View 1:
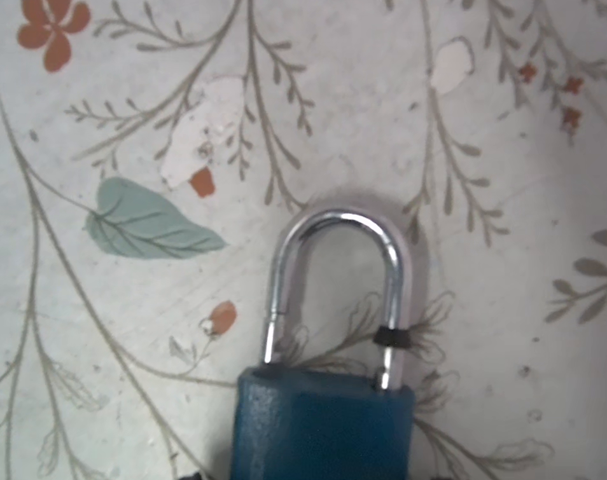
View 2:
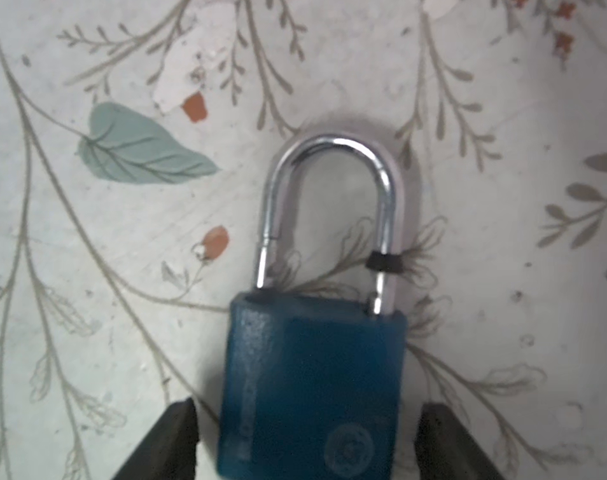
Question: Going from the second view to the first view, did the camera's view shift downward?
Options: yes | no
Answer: no

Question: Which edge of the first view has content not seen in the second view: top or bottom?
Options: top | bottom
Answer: top

